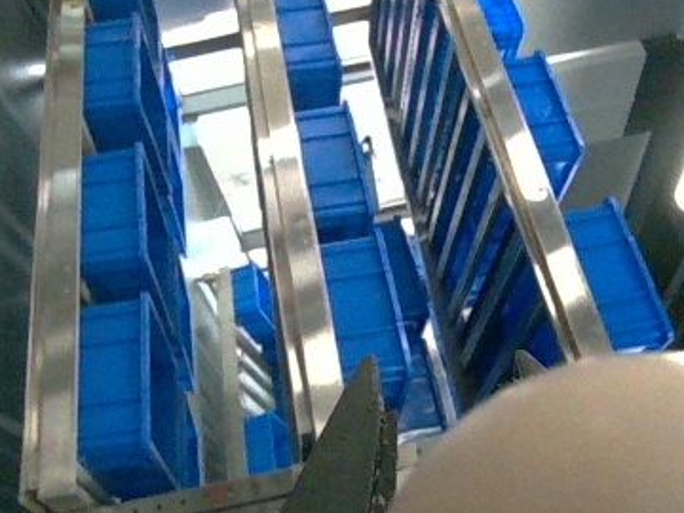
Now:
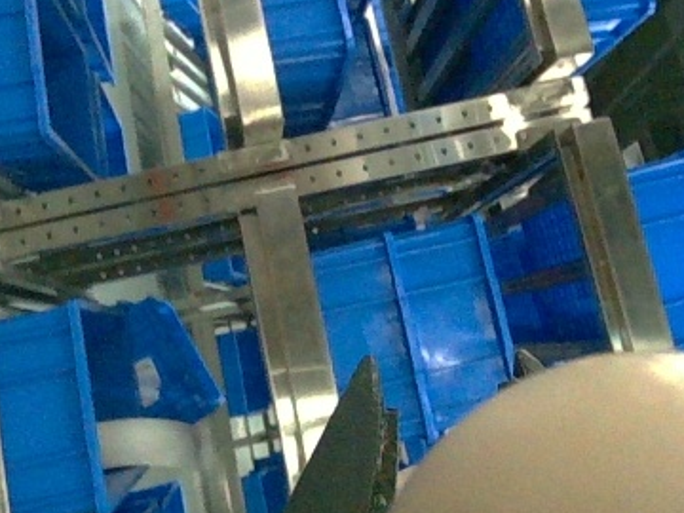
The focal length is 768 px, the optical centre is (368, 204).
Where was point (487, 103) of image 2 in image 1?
hidden
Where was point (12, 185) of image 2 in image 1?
[103, 491]
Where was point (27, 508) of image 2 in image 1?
out of view
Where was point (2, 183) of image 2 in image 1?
[96, 489]
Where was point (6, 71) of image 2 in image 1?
[119, 389]
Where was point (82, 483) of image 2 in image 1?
out of view
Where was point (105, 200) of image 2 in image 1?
[189, 507]
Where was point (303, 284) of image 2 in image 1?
out of view
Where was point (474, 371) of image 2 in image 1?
out of view
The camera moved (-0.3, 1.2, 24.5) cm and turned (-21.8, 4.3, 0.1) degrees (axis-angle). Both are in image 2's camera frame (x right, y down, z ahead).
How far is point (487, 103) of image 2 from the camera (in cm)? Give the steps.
Match in image 1: hidden, so can't triangulate
Depth ≈ 145.1 cm
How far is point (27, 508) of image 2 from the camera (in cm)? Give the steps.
Match in image 1: out of view, so can't triangulate
Depth ≈ 123.3 cm
